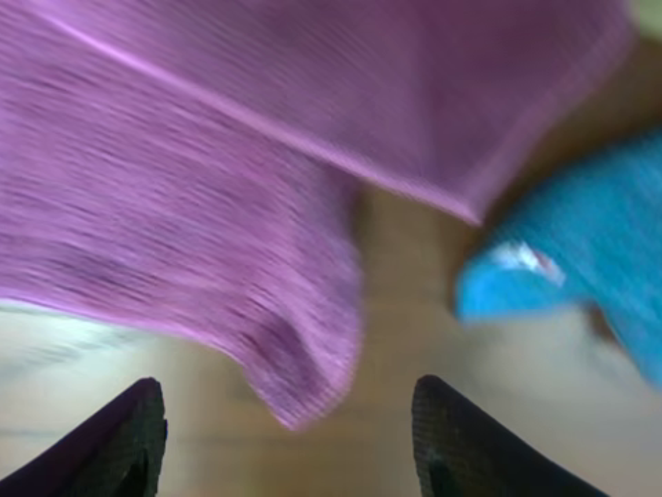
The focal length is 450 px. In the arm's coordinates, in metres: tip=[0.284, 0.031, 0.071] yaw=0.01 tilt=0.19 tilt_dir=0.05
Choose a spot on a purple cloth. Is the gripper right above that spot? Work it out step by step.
Purple cloth: pixel (111, 151)
Where the gripper would land: (241, 248)
Gap right in the image ≈ -0.042 m
Gap up in the image ≈ 0.038 m
Image right, in the arm's axes = (cos(yaw), sin(yaw)) = (cos(0.01), sin(0.01)) = (1.000, 0.010)
Image up, in the arm's axes = (-sin(yaw), cos(yaw)) = (-0.010, 1.000)
Move = gap right · image right + gap up · image up = -0.042 · (1.000, 0.010) + 0.038 · (-0.010, 1.000) = (-0.042, 0.038) m
Goal = tip + move = (0.284, 0.031) + (-0.042, 0.038) = (0.242, 0.069) m
Distance to move = √((-0.042)² + 0.038²) = 0.057 m
Lined up (within 0.02 m)? 0.057 ≥ 0.02, so no
